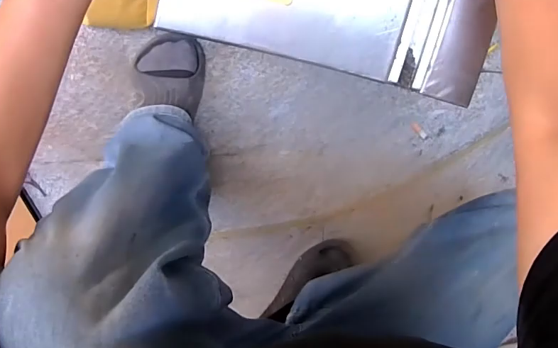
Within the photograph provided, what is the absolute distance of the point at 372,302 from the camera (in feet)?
1.657

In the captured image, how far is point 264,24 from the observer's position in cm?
35.0

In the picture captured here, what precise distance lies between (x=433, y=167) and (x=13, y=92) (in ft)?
2.209

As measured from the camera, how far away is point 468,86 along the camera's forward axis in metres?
0.392

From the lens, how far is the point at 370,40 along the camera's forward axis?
361 mm

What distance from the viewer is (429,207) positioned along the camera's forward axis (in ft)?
2.662

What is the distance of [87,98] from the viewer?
656mm

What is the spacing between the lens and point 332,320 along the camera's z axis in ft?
1.657

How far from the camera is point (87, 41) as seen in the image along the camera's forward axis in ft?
1.998

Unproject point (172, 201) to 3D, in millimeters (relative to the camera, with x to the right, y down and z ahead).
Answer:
(-111, 29, 454)

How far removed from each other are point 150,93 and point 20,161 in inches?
12.12

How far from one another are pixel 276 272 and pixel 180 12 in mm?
577

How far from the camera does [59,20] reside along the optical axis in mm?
290

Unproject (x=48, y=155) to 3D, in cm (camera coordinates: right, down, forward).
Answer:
(-39.9, -2.7, 69.1)

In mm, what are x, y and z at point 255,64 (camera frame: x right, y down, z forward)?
(-36, -166, 656)
